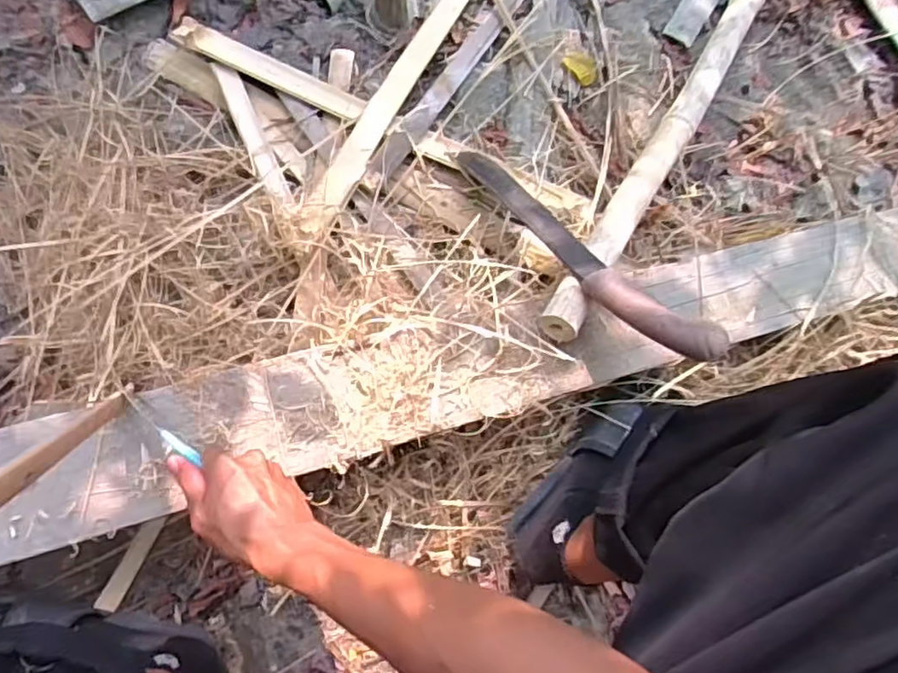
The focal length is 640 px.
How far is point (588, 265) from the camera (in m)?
0.644
